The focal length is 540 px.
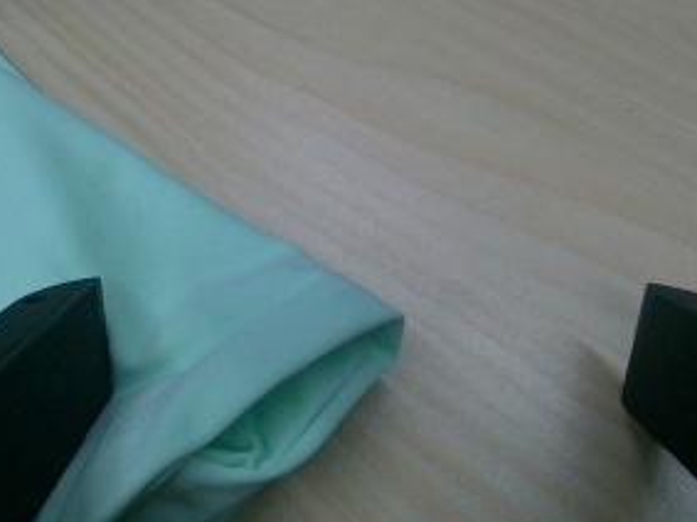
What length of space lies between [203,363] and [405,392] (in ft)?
0.122

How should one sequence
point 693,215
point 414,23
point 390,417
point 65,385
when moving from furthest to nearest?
point 414,23
point 693,215
point 390,417
point 65,385

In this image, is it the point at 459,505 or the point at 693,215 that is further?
the point at 693,215

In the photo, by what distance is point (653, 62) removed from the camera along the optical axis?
139mm

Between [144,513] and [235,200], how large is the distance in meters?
0.065

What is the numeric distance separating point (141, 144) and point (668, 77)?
130mm

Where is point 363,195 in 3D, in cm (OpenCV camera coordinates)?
(0.3, -1.4, 11.8)

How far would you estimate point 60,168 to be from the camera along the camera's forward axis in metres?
0.098

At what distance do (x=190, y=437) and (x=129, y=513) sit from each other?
0.015 metres

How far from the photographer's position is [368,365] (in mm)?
84

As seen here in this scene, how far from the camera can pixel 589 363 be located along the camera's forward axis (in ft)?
0.331

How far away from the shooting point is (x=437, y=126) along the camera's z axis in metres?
0.128

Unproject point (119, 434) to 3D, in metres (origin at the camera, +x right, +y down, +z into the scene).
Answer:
(-0.034, 0.025, 0.076)

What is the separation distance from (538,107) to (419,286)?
57mm

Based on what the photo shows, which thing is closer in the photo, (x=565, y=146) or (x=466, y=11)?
(x=565, y=146)

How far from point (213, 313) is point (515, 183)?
2.85 inches

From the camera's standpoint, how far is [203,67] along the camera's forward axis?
137 mm

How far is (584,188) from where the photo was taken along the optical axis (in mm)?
120

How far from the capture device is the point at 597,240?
113mm

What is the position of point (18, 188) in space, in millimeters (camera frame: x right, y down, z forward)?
(-62, -14, 96)

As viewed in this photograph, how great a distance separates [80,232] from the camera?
93 mm

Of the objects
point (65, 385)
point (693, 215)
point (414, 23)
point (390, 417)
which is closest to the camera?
point (65, 385)
